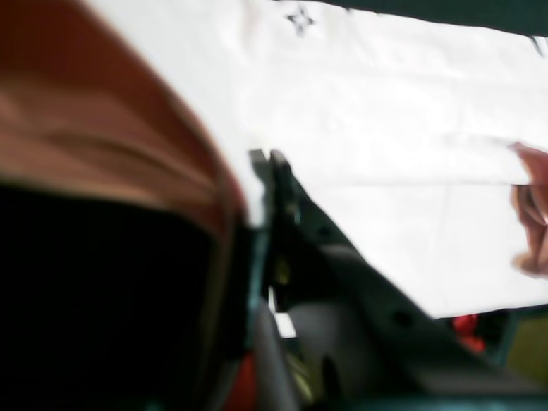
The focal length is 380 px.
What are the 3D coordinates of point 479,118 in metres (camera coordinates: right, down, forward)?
(0.139, -0.060, 0.271)

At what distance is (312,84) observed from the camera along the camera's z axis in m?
0.218

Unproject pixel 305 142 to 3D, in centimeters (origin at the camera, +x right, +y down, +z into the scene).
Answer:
(1.7, -3.6, 21.9)

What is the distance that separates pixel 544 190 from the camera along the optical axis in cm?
30.3

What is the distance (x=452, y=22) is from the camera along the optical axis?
0.887 ft

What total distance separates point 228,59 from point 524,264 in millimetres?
273

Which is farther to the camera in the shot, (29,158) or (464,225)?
(464,225)

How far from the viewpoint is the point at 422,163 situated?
0.832 ft

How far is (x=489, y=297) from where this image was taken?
0.990 feet

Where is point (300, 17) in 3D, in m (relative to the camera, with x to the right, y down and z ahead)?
(0.014, -0.106, 0.214)

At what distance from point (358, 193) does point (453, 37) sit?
131 millimetres

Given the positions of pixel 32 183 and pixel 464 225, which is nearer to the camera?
pixel 32 183

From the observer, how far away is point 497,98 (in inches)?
10.84

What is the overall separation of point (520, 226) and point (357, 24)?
19.8 centimetres

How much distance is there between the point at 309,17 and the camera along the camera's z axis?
21.7 centimetres

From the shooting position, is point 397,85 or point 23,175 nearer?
point 23,175

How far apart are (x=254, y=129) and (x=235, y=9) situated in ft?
0.215

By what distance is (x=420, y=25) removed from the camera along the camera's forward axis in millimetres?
257

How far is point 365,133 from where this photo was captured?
23.4 cm

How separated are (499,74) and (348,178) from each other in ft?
0.461

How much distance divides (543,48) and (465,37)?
0.081 metres
